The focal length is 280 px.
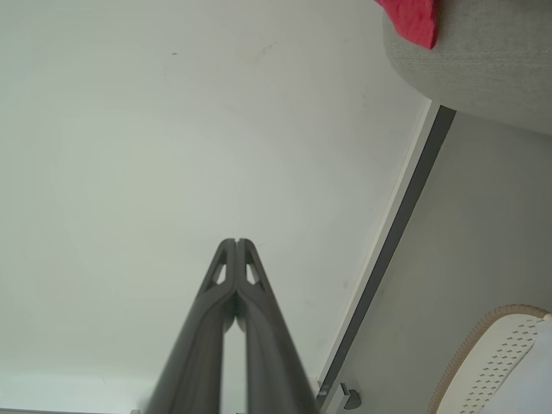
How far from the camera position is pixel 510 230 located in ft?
1.678

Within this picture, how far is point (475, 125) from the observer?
604 mm

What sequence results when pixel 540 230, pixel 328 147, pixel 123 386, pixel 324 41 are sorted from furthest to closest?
pixel 123 386 > pixel 328 147 > pixel 324 41 > pixel 540 230

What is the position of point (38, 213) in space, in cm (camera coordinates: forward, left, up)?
(58.6, 56.0, -1.1)

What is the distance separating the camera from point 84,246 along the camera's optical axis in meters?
0.641

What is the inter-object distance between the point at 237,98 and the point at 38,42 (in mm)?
372

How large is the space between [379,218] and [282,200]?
0.254 metres

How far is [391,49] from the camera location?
32.9 centimetres

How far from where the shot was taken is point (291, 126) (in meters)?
0.602

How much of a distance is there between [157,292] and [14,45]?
623 mm

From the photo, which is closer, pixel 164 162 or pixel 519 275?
pixel 519 275

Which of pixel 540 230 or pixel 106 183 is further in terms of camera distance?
pixel 106 183

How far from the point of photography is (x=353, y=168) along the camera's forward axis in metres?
0.665

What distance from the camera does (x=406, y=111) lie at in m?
0.628

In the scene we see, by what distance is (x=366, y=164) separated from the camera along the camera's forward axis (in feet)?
2.183

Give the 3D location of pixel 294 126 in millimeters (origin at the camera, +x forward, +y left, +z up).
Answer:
(602, -35, 167)

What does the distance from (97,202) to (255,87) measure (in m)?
0.431

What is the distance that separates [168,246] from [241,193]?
23.5 cm

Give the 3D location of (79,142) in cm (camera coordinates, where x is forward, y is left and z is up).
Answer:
(54.2, 40.9, 13.6)

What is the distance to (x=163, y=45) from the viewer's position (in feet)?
1.640

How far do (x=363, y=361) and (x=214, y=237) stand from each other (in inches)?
24.27

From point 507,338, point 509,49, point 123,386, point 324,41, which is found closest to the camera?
point 509,49
